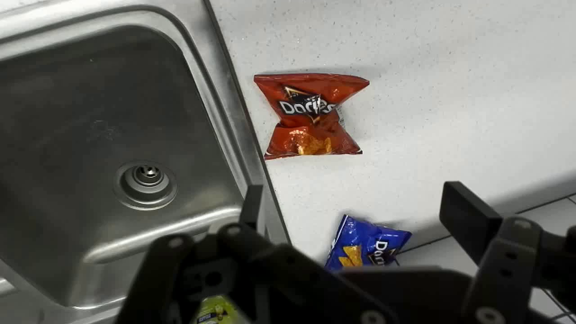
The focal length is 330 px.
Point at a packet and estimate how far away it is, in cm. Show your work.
Pixel: (307, 96)
Edge pixels: (310, 73), (315, 154)
Span in pixels = sqrt((315 - 310)^2 + (154 - 73)^2) = 81 px
True span: about 10.0 cm
Depth = focal length * true span / span in pixels = 330 * 10.0 / 81 = 40.7 cm
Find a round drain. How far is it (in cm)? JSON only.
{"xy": [145, 183], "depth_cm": 63.5}
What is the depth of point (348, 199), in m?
0.576
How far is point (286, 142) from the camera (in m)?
0.430
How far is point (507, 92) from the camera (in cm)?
50.9
